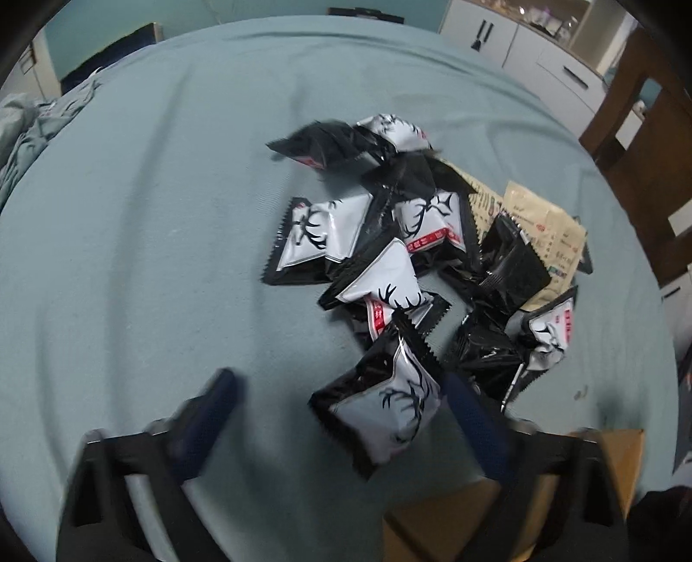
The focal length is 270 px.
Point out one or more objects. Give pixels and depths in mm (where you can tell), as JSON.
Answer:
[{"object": "white antler packet", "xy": [389, 411], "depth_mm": 98}, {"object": "wooden chair", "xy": [640, 130]}]

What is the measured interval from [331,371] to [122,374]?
11.7 cm

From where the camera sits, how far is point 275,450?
4.29 inches

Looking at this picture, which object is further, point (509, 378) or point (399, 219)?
point (399, 219)

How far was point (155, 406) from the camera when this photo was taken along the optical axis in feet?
0.342

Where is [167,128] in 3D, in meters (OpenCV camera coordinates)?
(-0.163, -0.155, 0.172)

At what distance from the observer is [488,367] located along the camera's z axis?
0.111 m

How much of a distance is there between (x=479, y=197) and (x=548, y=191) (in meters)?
0.162

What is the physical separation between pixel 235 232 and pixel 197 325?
57 millimetres

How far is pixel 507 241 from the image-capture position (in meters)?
0.137

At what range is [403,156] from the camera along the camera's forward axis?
151mm

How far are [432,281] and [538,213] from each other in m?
0.090

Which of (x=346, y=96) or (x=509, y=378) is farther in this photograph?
(x=346, y=96)

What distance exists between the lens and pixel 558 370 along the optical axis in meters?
0.147

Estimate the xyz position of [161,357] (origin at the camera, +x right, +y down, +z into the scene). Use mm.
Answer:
(-94, 32, 114)

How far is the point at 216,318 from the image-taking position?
126 mm

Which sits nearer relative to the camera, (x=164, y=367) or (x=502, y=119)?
(x=164, y=367)

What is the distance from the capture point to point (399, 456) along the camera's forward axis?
116 millimetres
